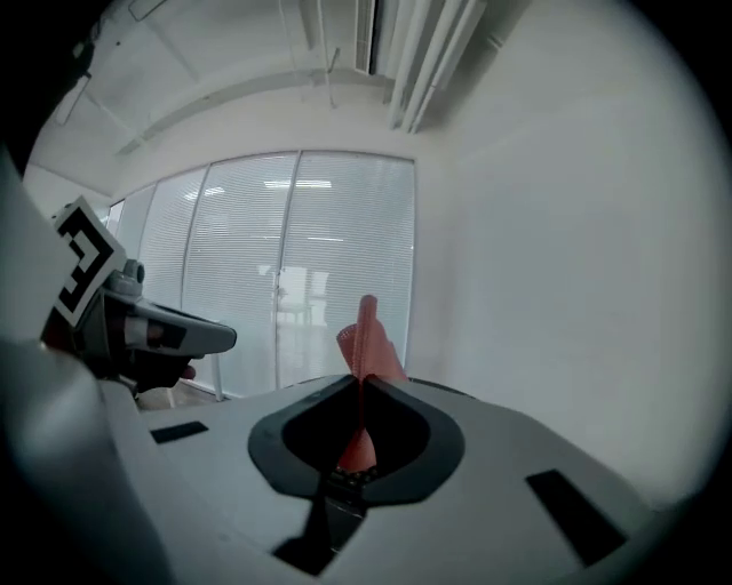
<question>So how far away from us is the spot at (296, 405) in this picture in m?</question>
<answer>From where the picture was taken, the spot at (296, 405) is about 0.06 m away.</answer>
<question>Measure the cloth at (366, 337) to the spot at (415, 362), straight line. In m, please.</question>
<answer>The estimated distance from the spot at (415, 362) to the cloth at (366, 337) is 1.40 m.</answer>
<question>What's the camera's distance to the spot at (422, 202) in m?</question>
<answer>The z-distance from the camera to the spot at (422, 202) is 1.36 m.</answer>
